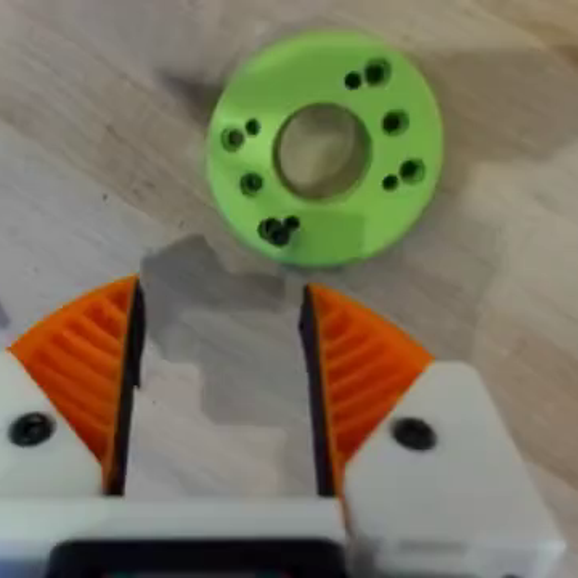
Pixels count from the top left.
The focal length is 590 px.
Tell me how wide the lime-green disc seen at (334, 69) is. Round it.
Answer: About 9 cm.
